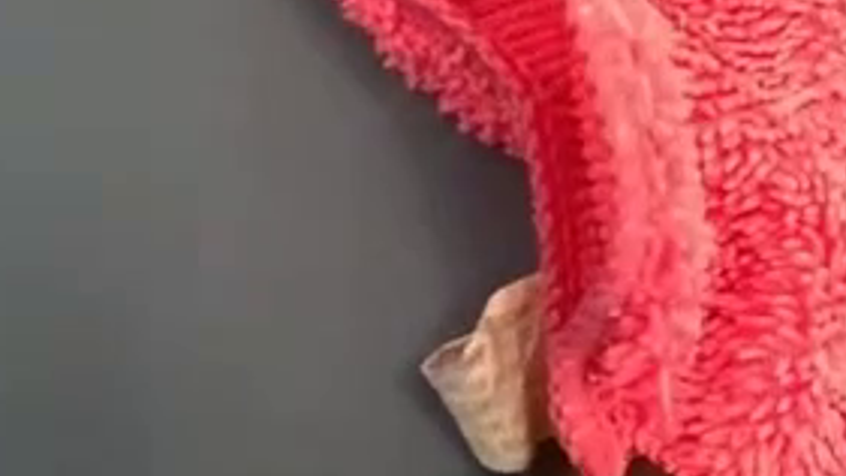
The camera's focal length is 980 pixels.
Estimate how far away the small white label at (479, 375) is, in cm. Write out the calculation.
Physical size ≈ 1.2 cm
Endpoints: (426, 376), (537, 374)
Size in the image = √((537 - 426)² + (376 - 374)²) = 111 px
Distance from the camera = focal length · physical size / size in the image = 980 · 1.2 / 111 = 10.6 cm
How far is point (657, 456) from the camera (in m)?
0.110
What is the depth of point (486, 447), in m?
0.108
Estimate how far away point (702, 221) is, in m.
0.112
